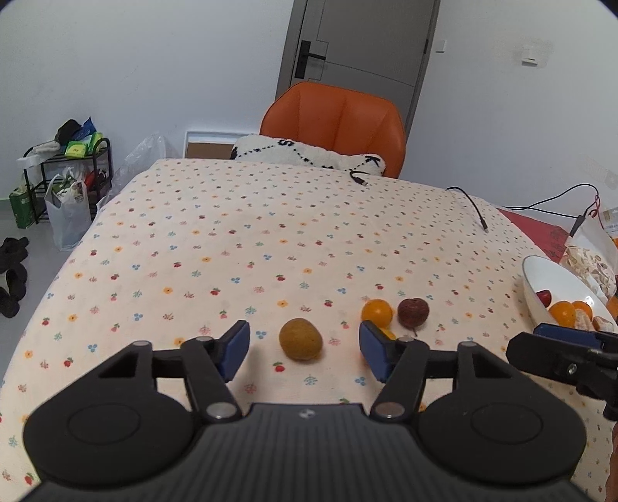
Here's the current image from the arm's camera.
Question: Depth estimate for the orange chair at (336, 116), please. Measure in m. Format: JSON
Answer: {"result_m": 0.887}

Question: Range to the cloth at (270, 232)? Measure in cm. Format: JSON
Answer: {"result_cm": 29.6}

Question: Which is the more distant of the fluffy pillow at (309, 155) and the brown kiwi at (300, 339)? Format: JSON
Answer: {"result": "fluffy pillow"}

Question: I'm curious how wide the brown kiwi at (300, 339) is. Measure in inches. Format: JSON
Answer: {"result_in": 1.0}

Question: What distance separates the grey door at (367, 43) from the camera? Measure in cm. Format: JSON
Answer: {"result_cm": 130.0}

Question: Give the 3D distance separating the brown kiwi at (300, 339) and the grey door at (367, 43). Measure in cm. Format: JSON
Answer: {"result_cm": 175.8}

